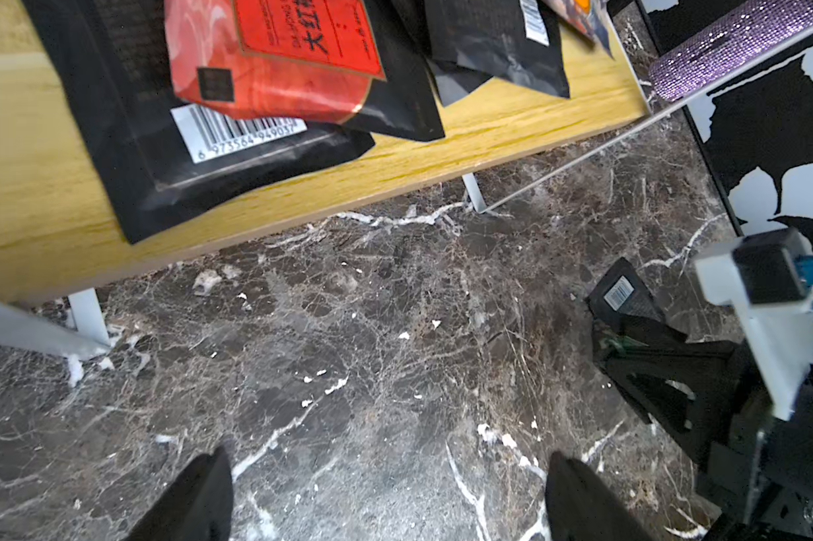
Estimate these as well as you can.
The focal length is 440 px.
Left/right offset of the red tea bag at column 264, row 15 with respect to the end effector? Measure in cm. Just about 4 centimeters left.
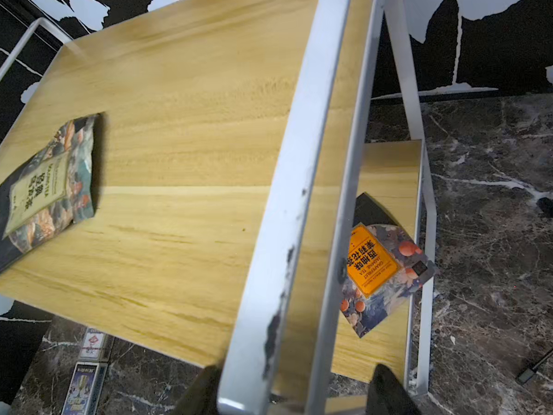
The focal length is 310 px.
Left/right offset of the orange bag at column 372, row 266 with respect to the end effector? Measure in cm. Just about 6 centimeters right.
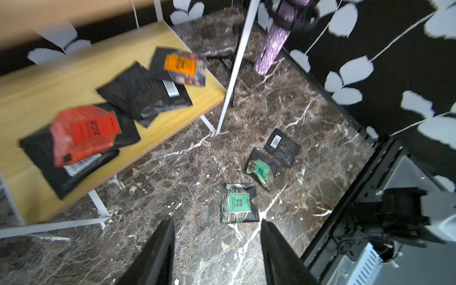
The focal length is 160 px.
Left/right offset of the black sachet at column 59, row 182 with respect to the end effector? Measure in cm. Just about 19 centimeters left.
